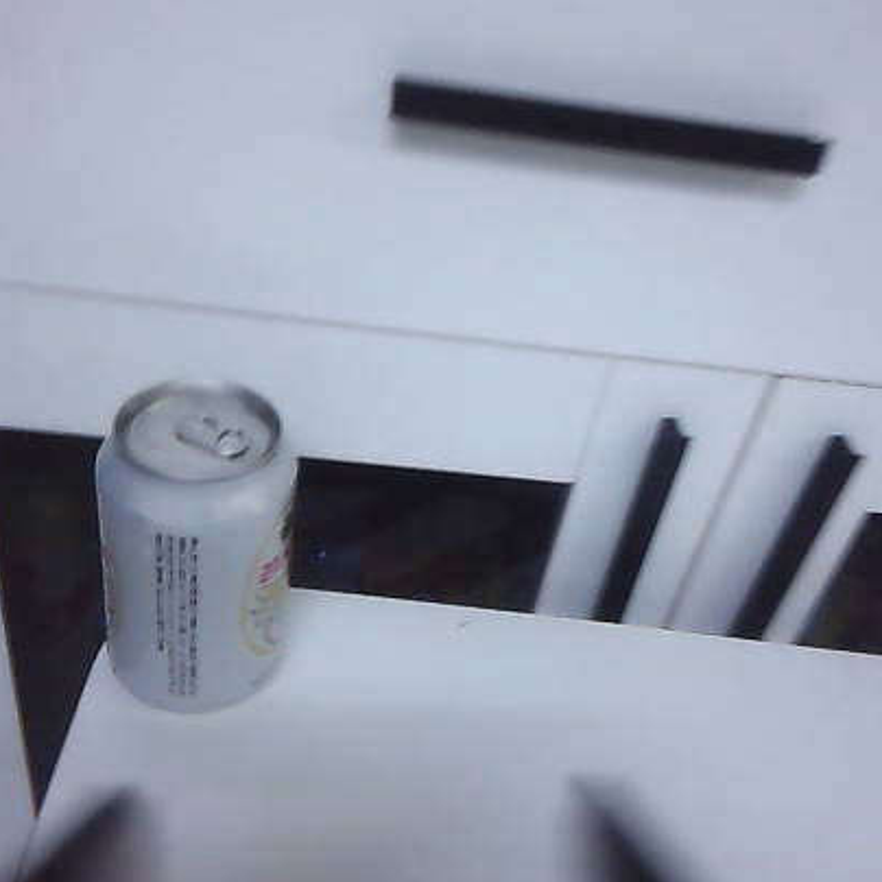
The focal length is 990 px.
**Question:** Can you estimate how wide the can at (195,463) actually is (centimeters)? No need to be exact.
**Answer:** 6 cm.

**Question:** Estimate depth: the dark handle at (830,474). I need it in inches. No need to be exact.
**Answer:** 17 in.

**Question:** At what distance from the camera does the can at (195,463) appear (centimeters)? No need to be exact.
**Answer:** 31 cm.

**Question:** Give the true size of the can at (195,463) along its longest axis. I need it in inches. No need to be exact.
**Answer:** 5 in.

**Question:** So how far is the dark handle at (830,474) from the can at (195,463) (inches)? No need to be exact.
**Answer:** 11 in.

